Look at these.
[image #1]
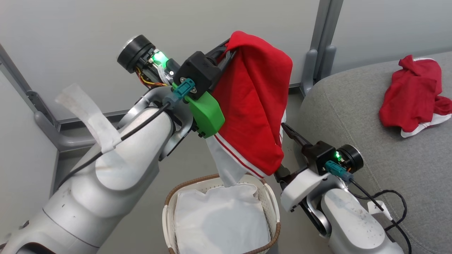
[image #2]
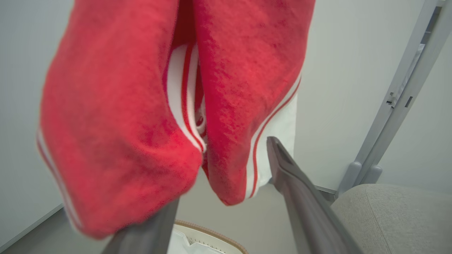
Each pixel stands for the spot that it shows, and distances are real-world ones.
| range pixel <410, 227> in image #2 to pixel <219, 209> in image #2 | 57.7 cm |
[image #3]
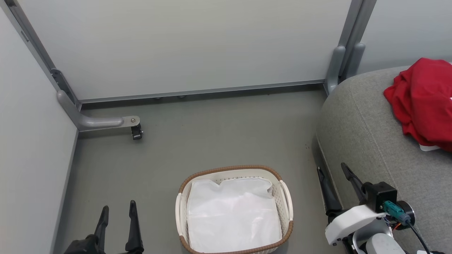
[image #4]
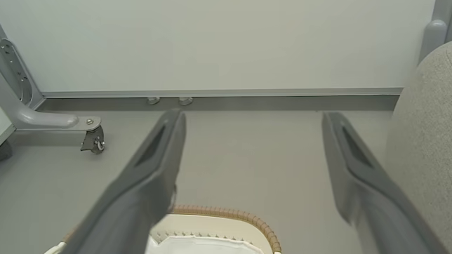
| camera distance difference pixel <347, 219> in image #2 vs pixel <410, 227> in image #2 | 8.8 cm |
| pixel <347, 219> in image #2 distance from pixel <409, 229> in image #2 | 10.7 cm |
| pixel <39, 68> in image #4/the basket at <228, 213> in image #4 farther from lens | pixel <39, 68> in image #4 |
